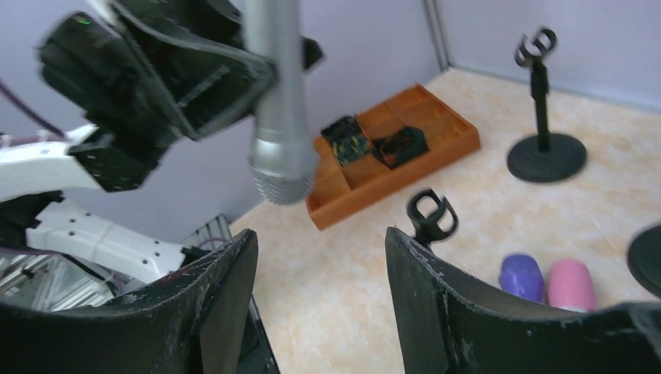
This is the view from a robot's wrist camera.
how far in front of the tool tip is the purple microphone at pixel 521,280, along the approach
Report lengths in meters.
roughly 0.091 meters

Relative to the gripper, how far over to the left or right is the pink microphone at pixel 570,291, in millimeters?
right by 268 millimeters

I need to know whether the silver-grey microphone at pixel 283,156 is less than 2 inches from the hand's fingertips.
no

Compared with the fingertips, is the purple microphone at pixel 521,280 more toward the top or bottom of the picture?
bottom

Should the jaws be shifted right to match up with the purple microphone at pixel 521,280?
yes

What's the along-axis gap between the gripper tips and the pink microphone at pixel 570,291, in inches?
roughly 2.7 inches

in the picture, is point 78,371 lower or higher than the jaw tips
lower

